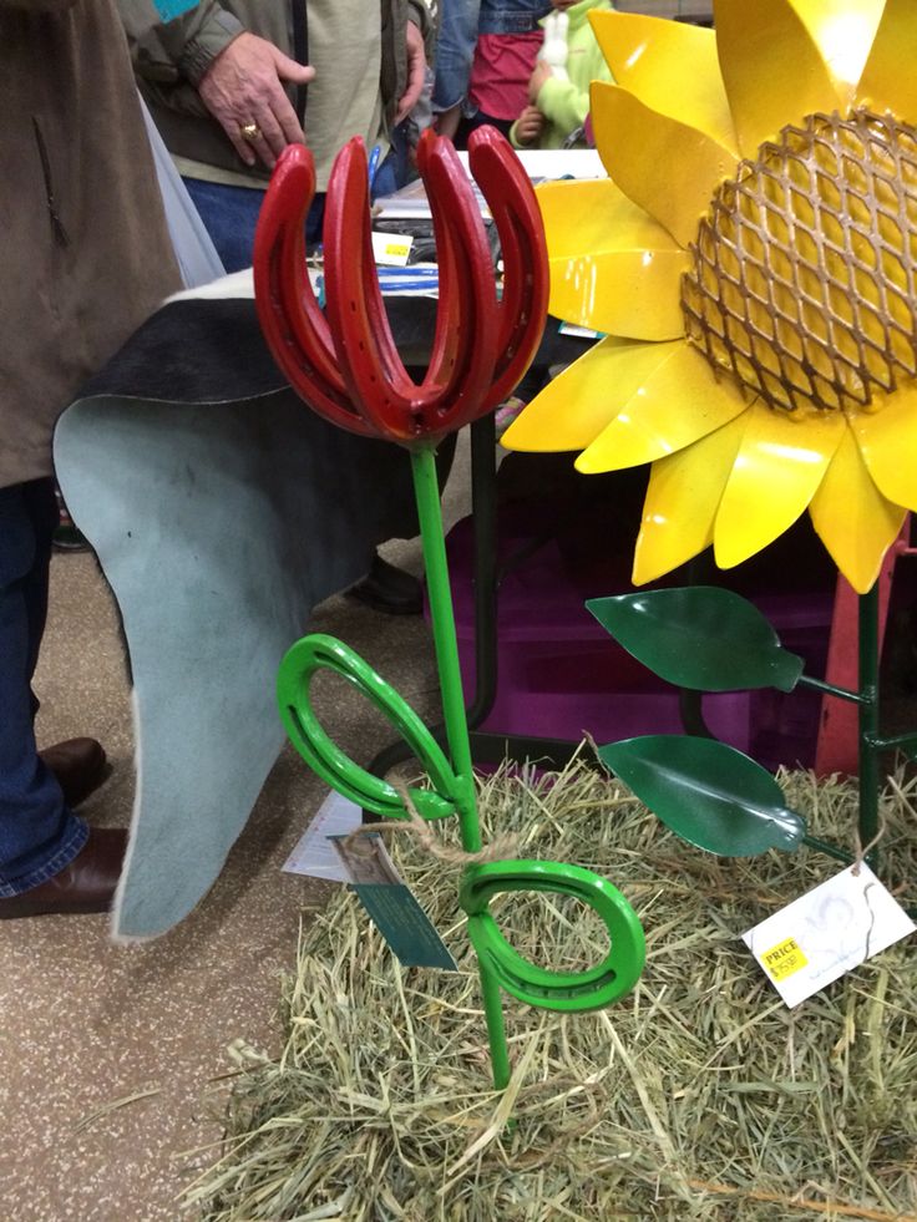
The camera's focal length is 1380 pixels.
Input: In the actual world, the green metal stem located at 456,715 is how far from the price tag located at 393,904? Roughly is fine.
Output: 0.10 meters
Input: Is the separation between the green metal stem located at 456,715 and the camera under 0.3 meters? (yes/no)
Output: no
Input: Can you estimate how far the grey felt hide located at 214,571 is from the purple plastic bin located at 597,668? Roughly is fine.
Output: 0.41 meters
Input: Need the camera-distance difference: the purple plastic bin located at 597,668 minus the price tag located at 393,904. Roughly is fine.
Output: 0.56 meters
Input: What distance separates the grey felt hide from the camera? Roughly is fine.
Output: 0.97 meters
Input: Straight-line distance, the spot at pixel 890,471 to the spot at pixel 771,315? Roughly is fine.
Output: 0.09 meters
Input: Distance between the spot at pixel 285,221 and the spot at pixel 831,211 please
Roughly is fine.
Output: 0.25 meters
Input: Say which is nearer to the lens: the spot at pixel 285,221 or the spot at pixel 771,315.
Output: the spot at pixel 285,221
